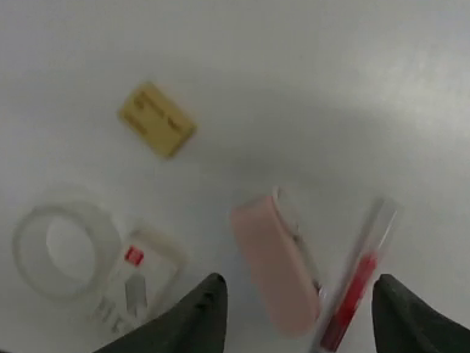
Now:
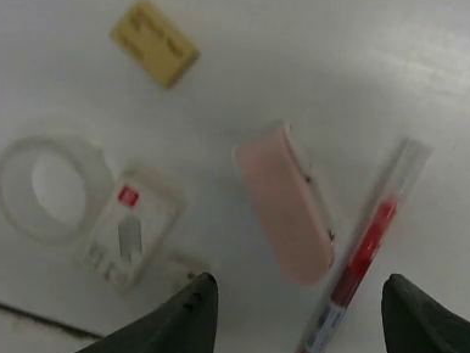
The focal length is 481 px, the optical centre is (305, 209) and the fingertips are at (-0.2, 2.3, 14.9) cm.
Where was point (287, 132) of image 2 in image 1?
[276, 198]
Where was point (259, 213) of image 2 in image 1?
[252, 272]
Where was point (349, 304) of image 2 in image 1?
[337, 349]
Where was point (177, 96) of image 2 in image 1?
[177, 165]
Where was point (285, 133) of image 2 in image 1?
[273, 199]
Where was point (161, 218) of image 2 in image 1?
[164, 275]
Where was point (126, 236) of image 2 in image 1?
[132, 293]
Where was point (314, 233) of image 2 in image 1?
[301, 288]
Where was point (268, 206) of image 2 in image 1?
[259, 265]
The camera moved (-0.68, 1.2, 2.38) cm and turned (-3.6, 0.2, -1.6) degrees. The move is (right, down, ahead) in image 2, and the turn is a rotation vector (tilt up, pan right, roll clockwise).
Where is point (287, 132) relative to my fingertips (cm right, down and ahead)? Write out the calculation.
Match in image 1: (276, 198)
Lens distortion: small
Corrected for the turn = (276, 198) rotated by (3.6, -0.2, 1.6) degrees = (275, 167)
Parallax in y = 167 - 132 = 35 px
Pixels from centre = 167 - 209 = -42 px
Depth = (focal length * move down - pixels from centre * move ahead) / parallax = (481 * 1.2 - (-42) * 2.38) / 35 = (577.2 - (-99.96)) / 35 = 677.16 / 35 = 19.3 cm
Right of the camera = (x - centre x) * depth / focal length = (287 - 305) * 19.3 / 481 = -0.7 cm
Down from the camera = (y - centre y) * depth / focal length = (132 - 209) * 19.3 / 481 = -3.1 cm
From the fingertips = (right, down, depth) - fingertips = (-0.7, -3.1, 19.3) - (-0.2, 2.3, 14.9) = (-0.5, -5.4, 4.4) cm
Would the fingertips close on that exact spot? no
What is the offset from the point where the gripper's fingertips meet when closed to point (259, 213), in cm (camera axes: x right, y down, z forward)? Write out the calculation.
Match in image 1: (252, 272)
Lens distortion: small
Corrected for the turn = (252, 272) rotated by (3.6, -0.2, 1.6) degrees = (249, 240)
Parallax in y = 240 - 213 = 27 px
Pixels from centre = 240 - 209 = 31 px
Depth = (focal length * move down - pixels from centre * move ahead) / parallax = (481 * 1.2 - 31 * 2.38) / 27 = (577.2 - 73.78) / 27 = 503.42 / 27 = 18.6 cm
Right of the camera = (x - centre x) * depth / focal length = (259 - 305) * 18.6 / 481 = -1.8 cm
Down from the camera = (y - centre y) * depth / focal length = (213 - 209) * 18.6 / 481 = 0.2 cm
From the fingertips = (right, down, depth) - fingertips = (-1.8, 0.2, 18.6) - (-0.2, 2.3, 14.9) = (-1.6, -2.1, 3.7) cm
Would the fingertips close on that exact spot? no
